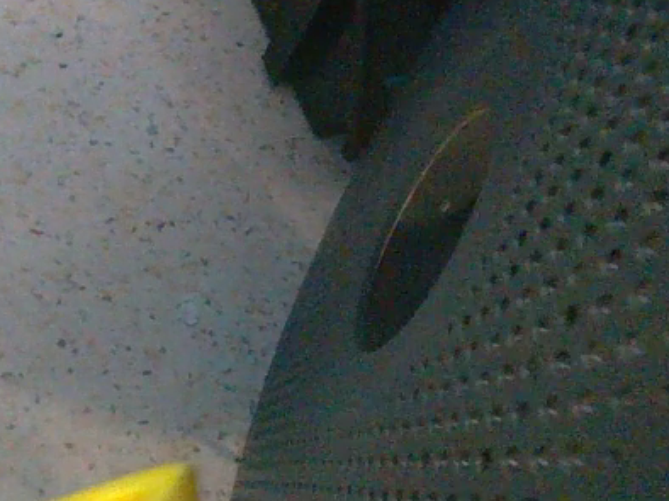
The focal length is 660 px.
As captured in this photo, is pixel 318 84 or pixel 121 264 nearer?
pixel 121 264

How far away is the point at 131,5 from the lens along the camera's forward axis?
0.261 metres

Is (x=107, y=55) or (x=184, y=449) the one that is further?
(x=107, y=55)

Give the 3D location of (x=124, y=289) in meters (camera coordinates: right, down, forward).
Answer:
(-0.067, 0.012, 0.207)

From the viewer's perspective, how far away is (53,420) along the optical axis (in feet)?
0.595

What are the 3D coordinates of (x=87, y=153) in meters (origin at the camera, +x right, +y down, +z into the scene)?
(-0.085, -0.033, 0.223)

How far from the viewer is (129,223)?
0.716 ft

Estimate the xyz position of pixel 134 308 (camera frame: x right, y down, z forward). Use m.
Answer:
(-0.063, 0.018, 0.206)

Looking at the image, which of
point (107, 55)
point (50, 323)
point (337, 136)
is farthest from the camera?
point (337, 136)

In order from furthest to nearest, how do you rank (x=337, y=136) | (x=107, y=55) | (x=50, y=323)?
(x=337, y=136) > (x=107, y=55) > (x=50, y=323)

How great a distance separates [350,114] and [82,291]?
113 mm

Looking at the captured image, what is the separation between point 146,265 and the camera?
21.4 centimetres

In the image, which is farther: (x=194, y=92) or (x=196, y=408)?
(x=194, y=92)

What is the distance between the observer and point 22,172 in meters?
0.210

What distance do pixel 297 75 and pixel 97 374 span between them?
14.2cm

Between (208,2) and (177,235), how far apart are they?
0.114 metres

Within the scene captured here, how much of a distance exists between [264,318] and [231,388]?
0.027 m

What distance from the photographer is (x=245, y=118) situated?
26.0cm

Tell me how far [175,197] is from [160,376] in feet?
0.212

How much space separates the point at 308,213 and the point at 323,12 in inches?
2.87

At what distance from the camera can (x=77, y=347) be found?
0.633 ft

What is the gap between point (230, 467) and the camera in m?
0.196

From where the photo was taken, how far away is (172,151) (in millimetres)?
238
